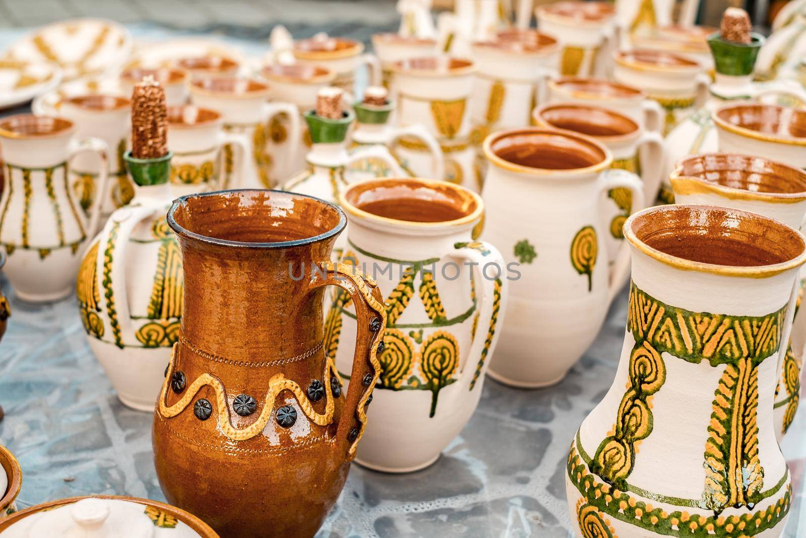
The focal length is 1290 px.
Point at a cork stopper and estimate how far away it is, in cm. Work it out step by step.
Position in the image: (148, 120)
Edges: (148, 76), (149, 158)
Size in pixels = sqrt((149 - 148)^2 + (158 - 76)^2) = 82 px
Physical size ≈ 6.1 cm
Distance from the camera = focal length * physical size / size in pixels = 1290 * 6.1 / 82 = 96.0 cm
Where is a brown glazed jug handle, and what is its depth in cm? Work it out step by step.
Position in the image: (363, 344)
Edges: (354, 266), (354, 457)
Size in pixels = 457 - 266 = 191 px
Physical size ≈ 11.6 cm
Distance from the camera = focal length * physical size / size in pixels = 1290 * 11.6 / 191 = 78.3 cm
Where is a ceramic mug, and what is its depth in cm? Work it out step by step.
Position in the image: (419, 314)
Edges: (419, 469), (421, 181)
Size in pixels = sqrt((421 - 419)^2 + (469 - 181)^2) = 288 px
Physical size ≈ 20.4 cm
Distance from the camera = focal length * physical size / size in pixels = 1290 * 20.4 / 288 = 91.4 cm
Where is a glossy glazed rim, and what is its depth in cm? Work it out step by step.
Position in the image: (245, 243)
Edges: (166, 218), (346, 223)
Size in pixels = sqrt((346 - 166)^2 + (223 - 218)^2) = 180 px
Physical size ≈ 10.8 cm
Distance from the camera = focal length * physical size / size in pixels = 1290 * 10.8 / 180 = 77.4 cm
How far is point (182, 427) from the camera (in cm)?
80.5
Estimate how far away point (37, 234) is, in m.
1.159
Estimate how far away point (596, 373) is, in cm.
114.6
